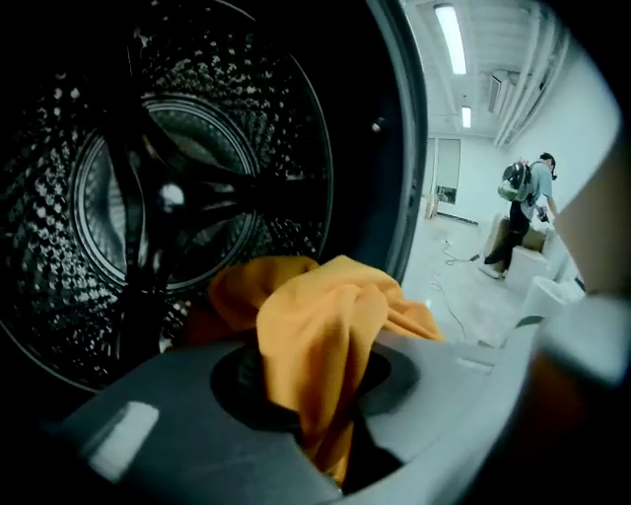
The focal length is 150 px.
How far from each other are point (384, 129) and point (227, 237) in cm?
48.1

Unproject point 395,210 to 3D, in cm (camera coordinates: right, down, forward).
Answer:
(8.2, -3.9, 13.1)

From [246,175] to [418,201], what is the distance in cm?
46.0

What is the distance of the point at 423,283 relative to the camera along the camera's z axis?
44.54 inches

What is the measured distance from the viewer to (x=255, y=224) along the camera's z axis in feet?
1.596

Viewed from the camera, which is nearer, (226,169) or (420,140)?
(420,140)

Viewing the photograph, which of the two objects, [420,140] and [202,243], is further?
[202,243]

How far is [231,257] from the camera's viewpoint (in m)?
0.447

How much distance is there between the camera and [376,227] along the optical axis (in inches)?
5.79

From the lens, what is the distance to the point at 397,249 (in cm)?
15.1

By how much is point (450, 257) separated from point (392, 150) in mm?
2187

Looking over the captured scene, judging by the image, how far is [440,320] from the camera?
769 millimetres

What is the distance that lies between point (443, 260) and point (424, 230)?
4.095 ft

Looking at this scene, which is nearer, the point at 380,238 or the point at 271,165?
the point at 380,238

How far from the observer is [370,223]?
151 mm

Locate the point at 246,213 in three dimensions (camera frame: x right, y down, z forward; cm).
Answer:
(-21.6, -12.4, 46.7)

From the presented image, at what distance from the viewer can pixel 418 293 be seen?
1.029m

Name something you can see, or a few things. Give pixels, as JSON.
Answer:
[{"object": "drum", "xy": [177, 187]}, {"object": "orange garment", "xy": [325, 324]}]
